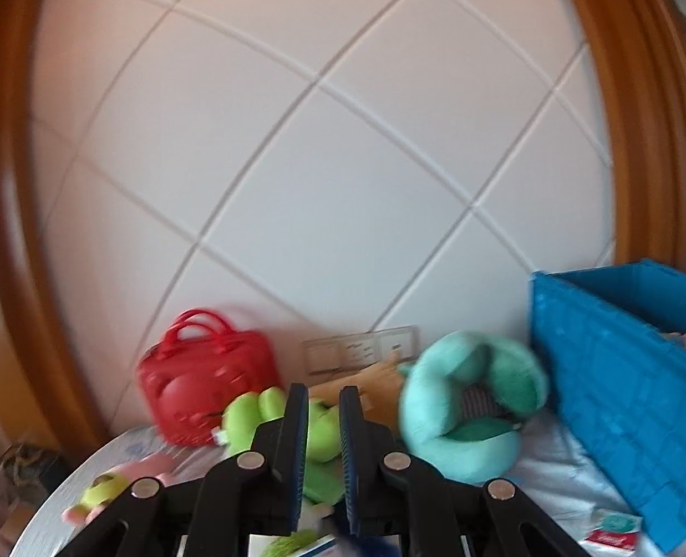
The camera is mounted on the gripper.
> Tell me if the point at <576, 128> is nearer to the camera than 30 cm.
No
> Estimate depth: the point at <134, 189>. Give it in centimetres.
63.9 cm
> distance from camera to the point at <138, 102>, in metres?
0.593 m
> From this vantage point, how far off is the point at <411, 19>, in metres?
0.607 m
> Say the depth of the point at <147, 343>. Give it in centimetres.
72.1 cm
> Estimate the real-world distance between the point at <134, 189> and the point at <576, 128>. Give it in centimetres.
110.1 cm
